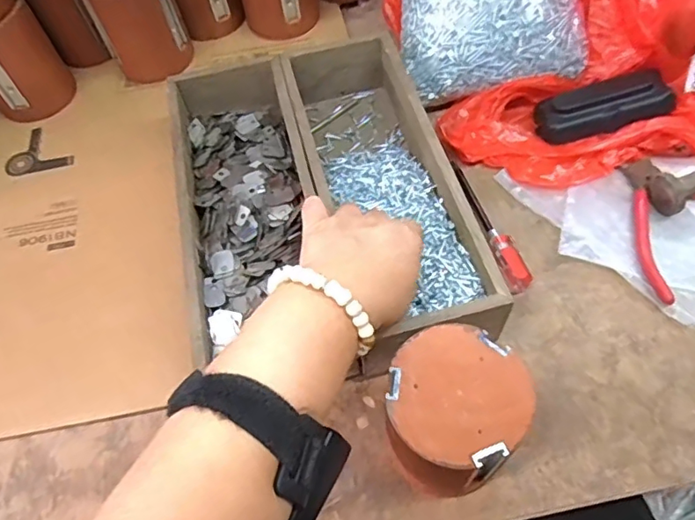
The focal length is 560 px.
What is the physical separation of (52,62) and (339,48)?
276 millimetres

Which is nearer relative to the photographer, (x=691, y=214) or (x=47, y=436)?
(x=47, y=436)

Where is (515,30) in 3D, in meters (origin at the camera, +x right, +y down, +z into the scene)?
(0.142, -0.195, 0.471)

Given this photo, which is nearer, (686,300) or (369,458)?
(369,458)

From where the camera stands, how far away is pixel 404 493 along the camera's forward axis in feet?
1.196

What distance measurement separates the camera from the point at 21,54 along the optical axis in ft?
1.604

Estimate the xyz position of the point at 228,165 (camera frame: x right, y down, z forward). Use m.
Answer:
(-0.096, -0.077, 0.449)

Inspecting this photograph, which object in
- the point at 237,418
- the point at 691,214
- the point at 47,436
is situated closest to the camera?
the point at 237,418

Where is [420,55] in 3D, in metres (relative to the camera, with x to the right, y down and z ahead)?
(0.065, -0.183, 0.497)

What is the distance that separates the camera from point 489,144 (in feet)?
1.635

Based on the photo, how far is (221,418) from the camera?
0.226 meters

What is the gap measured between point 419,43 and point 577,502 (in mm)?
385

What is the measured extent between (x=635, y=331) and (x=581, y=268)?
0.061 m

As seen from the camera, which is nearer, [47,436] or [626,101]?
[47,436]

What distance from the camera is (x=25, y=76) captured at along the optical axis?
503 millimetres

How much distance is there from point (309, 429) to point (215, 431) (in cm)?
4.4

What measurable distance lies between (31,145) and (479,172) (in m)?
0.419

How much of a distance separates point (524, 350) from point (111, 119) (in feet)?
1.424

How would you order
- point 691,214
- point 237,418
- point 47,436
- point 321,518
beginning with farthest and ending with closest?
1. point 691,214
2. point 47,436
3. point 321,518
4. point 237,418

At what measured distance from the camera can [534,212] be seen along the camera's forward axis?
46.8cm

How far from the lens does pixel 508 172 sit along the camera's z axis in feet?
1.599

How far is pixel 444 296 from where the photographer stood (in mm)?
373

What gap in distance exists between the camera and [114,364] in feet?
1.354
